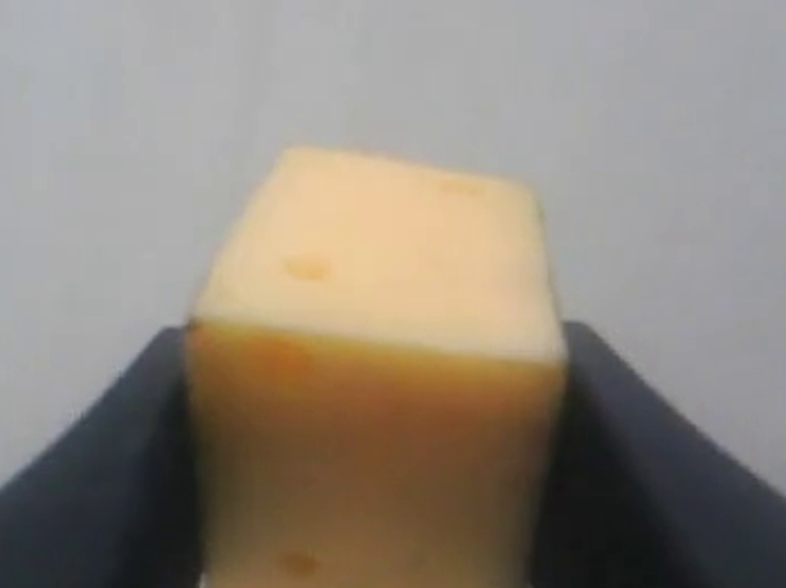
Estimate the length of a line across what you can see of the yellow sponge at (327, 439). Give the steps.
Physical size ≈ 3.4 cm
Opposite edges: (194, 417), (541, 477)
Size in the image = √((541 − 194)² + (477 − 417)²) = 352 px
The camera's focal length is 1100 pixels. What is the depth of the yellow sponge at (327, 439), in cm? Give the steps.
Distance from the camera = focal length × physical size / size in the image = 1100 × 3.4 / 352 = 10.6 cm
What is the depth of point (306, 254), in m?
0.115
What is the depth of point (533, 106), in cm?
25.0
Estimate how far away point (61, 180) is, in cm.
23.4
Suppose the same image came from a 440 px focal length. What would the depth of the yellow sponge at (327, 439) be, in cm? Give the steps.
Distance from the camera = focal length × physical size / size in the image = 440 × 3.4 / 352 = 4.2 cm
